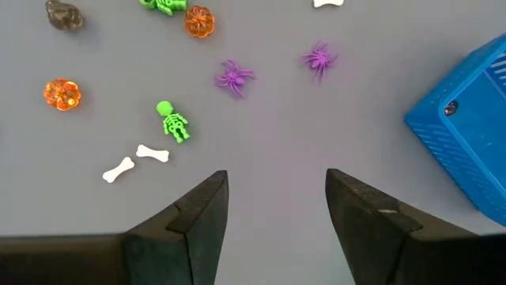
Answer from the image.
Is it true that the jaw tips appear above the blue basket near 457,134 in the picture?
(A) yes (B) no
(B)
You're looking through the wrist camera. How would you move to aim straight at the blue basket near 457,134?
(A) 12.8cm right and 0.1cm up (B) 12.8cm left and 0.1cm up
(A)
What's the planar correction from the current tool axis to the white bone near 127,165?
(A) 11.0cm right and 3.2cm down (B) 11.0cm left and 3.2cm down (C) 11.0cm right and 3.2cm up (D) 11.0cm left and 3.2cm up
(B)
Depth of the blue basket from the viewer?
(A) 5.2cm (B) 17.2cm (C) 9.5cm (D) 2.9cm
(B)
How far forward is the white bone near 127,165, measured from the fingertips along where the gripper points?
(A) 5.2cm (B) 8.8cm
(B)
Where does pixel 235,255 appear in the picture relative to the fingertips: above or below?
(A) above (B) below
(B)
